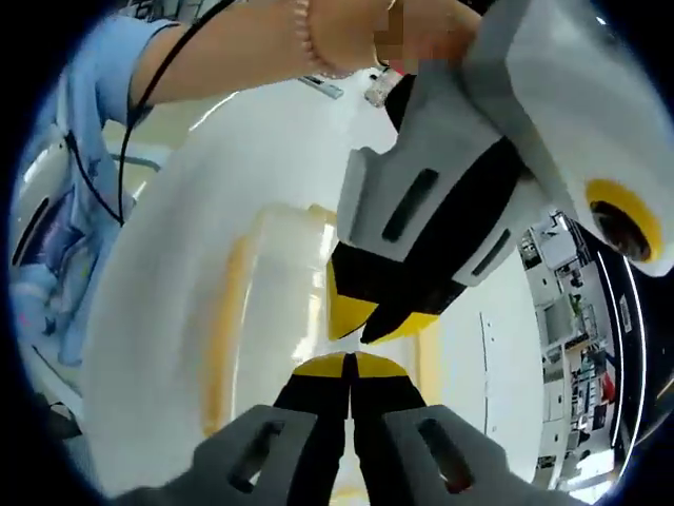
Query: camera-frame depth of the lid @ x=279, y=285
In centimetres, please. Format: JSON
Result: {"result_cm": 20.5}
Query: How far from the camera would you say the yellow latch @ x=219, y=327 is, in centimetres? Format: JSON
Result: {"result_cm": 15.8}
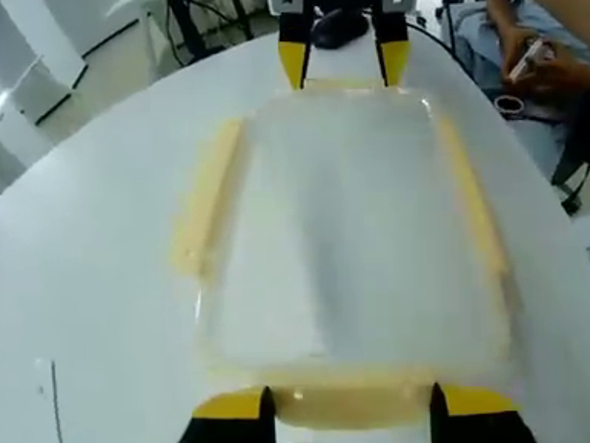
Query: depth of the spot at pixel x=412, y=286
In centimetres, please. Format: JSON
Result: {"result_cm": 17.7}
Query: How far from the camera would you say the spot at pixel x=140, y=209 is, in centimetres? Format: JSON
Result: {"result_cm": 37.0}
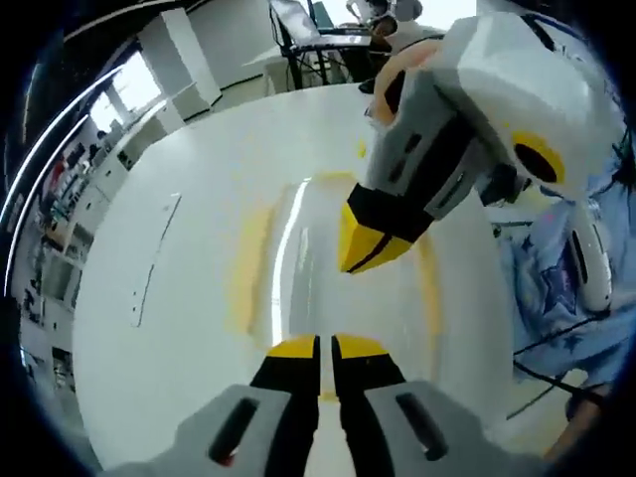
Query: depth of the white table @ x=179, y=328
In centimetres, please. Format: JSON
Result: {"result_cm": 23.2}
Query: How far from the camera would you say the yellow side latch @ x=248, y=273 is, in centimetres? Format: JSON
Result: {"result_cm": 25.8}
